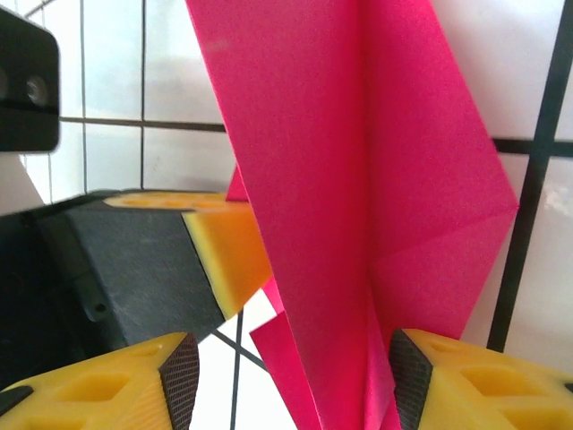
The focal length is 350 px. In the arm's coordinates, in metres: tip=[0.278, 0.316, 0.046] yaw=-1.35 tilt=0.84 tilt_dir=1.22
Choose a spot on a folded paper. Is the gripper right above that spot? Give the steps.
Folded paper: pixel (358, 197)
Where the gripper would land: (296, 348)
Offset right in the picture: about 0.008 m
Offset up in the picture: about 0.039 m
Picture right, in the arm's axes = (cos(yaw), sin(yaw)) = (cos(-1.35), sin(-1.35)) = (0.219, -0.976)
Picture up, in the arm's axes = (-sin(yaw), cos(yaw)) = (0.976, 0.219)
Move = offset right * picture right + offset up * picture up = 0.008 * (0.219, -0.976) + 0.039 * (0.976, 0.219) = (0.040, 0.001) m
Target = tip + move = (0.278, 0.316) + (0.040, 0.001) = (0.318, 0.317) m
Length of the move = sqrt(0.040^2 + 0.001^2) = 0.040 m
Lined up (within 0.02 m)? 0.040 >= 0.02, so no
